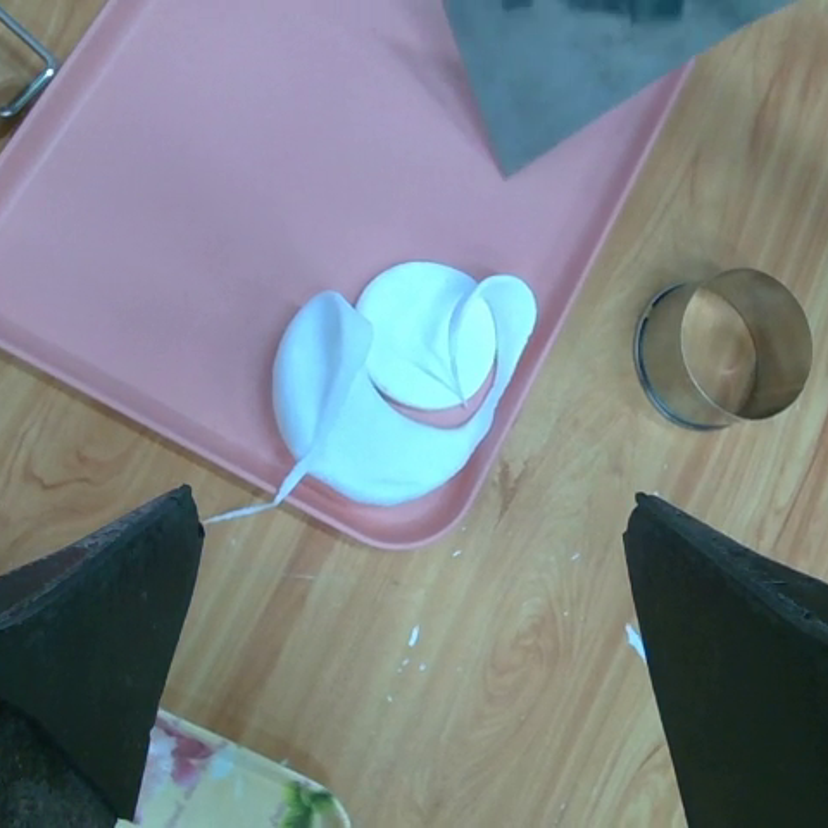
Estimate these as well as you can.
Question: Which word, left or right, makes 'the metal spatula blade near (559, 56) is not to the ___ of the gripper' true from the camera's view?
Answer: left

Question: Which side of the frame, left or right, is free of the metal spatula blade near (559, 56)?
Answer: left

